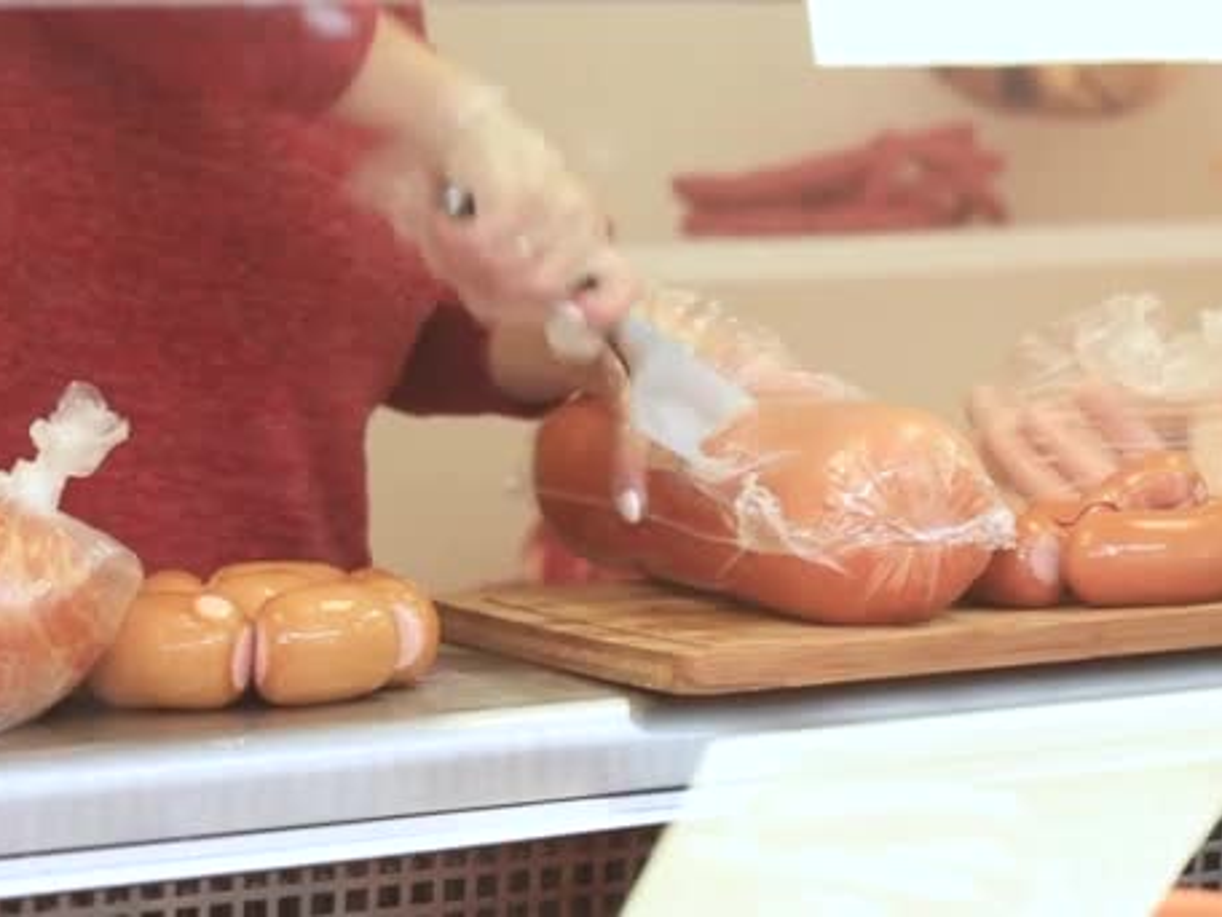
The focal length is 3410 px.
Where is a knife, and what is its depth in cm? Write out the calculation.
Position in the image: (649, 368)
Edges: (443, 199), (719, 430)
Apparent size = sqrt((719 - 443)^2 + (430 - 199)^2) = 360 px
Physical size ≈ 18.3 cm
Distance = focal length * physical size / apparent size = 3410 * 18.3 / 360 = 173.3 cm
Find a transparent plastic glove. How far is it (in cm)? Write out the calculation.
Position in the image: (502, 221)
Edges: (387, 148), (625, 307)
Apparent size = sqrt((625 - 387)^2 + (307 - 148)^2) = 286 px
Physical size ≈ 13.9 cm
Distance = focal length * physical size / apparent size = 3410 * 13.9 / 286 = 165.7 cm
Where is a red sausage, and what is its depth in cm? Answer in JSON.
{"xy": [1167, 556], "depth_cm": 168.7}
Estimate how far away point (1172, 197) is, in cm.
298.7
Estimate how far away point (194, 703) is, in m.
1.509
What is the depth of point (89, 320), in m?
1.886
